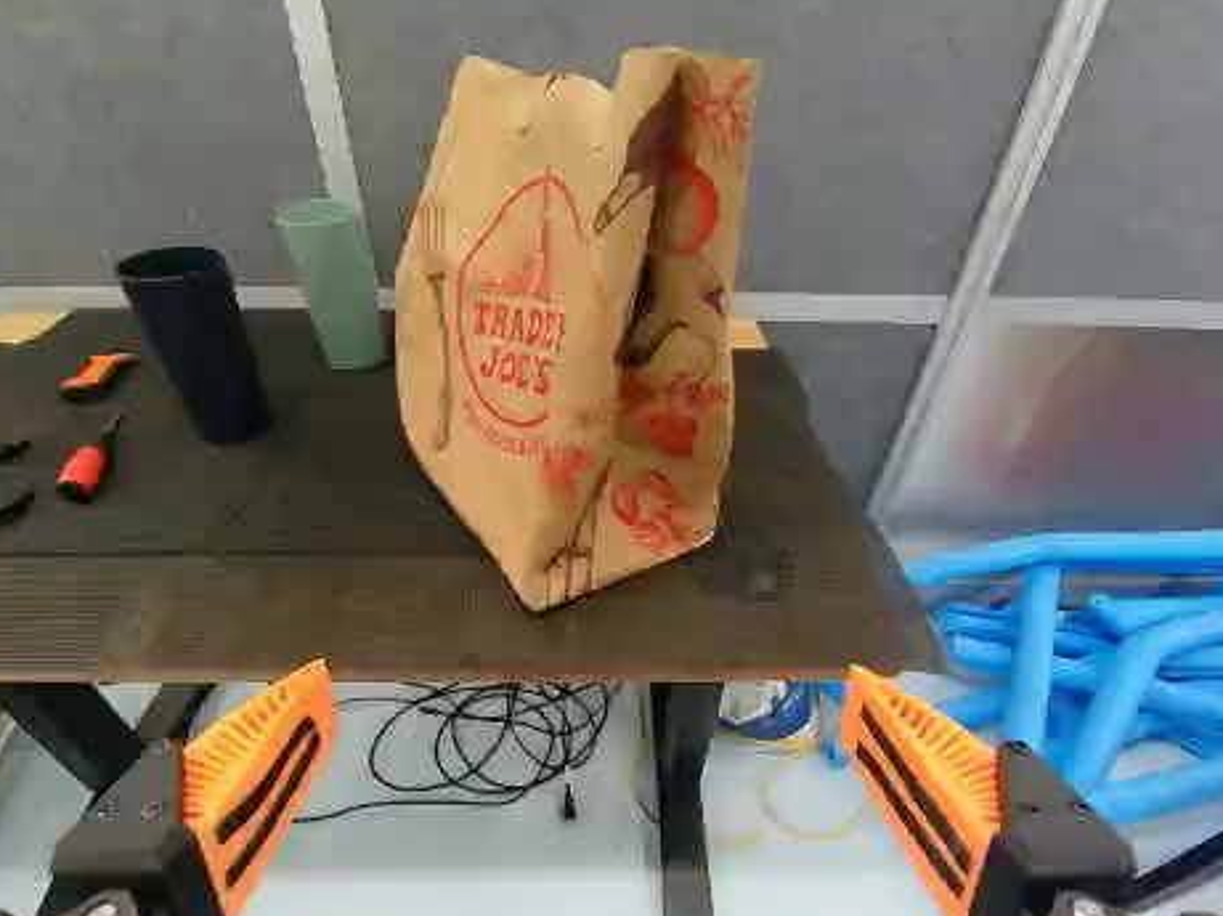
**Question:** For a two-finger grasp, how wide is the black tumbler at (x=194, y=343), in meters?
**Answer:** 0.078 meters or so.

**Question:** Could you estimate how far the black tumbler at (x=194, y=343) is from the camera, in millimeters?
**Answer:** 564 millimeters.

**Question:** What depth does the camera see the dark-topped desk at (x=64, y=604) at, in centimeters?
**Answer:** The dark-topped desk at (x=64, y=604) sits about 47.1 centimeters away.

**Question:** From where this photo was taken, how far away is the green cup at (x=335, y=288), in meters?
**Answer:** Somewhere near 0.688 meters.

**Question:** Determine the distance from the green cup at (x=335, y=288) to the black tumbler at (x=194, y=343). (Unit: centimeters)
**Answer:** Straight line: 17.8 centimeters.

